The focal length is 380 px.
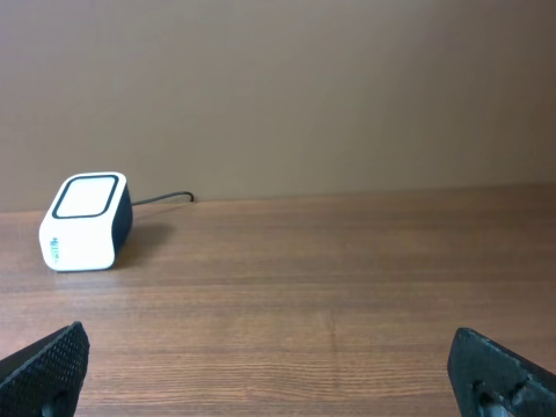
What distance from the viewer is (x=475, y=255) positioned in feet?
1.512

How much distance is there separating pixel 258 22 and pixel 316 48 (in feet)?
0.295

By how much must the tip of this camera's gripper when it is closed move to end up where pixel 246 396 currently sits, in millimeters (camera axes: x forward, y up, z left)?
(200, -114, 23)

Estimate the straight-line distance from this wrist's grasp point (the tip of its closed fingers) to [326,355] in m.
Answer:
0.257

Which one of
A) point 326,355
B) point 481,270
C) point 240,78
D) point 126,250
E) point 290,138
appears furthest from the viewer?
point 290,138

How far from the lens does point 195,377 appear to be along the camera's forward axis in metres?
0.314

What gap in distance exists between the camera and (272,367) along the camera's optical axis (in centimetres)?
32.0

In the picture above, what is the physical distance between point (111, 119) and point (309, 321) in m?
0.436

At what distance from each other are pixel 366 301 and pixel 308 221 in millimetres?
190

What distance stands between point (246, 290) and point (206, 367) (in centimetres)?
10.9

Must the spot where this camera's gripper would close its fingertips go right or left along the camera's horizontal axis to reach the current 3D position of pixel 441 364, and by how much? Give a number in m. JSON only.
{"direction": "right", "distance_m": 0.140}

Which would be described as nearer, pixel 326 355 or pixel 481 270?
pixel 326 355

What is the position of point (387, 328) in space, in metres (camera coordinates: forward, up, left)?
(0.357, -0.113, -0.103)

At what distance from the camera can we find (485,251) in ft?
1.535

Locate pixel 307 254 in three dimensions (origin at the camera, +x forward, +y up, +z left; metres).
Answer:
(0.478, -0.058, -0.037)

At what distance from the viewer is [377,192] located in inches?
25.27

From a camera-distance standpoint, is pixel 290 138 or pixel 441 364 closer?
pixel 441 364

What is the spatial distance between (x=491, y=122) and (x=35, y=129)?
2.373ft

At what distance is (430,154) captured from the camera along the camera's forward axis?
0.621 meters

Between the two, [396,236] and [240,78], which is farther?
[240,78]

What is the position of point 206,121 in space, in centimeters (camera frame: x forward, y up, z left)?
(58.5, 13.7, 11.1)

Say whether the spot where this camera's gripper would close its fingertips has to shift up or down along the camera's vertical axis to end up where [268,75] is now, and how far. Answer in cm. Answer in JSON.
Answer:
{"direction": "up", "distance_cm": 23.2}

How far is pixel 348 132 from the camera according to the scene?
1.969 feet

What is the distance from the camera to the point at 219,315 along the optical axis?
38.2cm

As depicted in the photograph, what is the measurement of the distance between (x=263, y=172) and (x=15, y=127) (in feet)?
1.308

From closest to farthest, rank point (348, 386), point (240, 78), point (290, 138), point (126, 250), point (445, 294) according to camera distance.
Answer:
point (348, 386)
point (445, 294)
point (126, 250)
point (240, 78)
point (290, 138)

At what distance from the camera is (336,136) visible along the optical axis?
603 mm
